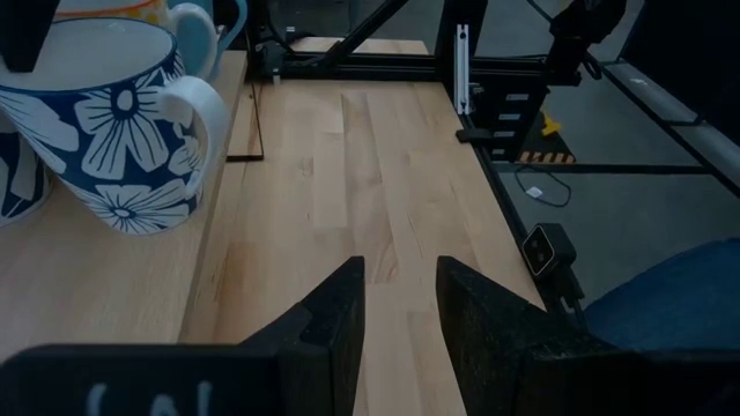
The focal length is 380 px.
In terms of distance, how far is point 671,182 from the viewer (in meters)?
1.936

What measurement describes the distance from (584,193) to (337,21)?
1.998m

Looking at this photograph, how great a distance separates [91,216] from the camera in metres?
0.245

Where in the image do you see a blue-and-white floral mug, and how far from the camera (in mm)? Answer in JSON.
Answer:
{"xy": [116, 127], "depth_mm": 176}

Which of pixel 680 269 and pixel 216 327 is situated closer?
pixel 216 327

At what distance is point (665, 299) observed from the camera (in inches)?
20.79

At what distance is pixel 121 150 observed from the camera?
0.184 metres

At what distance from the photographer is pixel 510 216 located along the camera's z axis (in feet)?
1.598

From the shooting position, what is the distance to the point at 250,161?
519mm

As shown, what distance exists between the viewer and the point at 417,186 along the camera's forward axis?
1.687 feet

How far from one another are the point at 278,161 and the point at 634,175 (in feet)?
6.805

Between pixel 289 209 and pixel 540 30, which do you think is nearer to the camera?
pixel 289 209

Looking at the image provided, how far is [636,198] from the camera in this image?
1.822 metres

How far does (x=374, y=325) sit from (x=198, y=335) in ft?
0.542

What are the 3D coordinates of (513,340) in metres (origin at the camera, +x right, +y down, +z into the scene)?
(0.024, 0.022, 0.062)

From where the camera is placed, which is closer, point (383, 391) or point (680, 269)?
point (383, 391)

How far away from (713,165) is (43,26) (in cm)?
278.7

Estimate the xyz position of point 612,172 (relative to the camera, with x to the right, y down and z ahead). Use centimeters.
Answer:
(125.4, -20.0, 194.5)
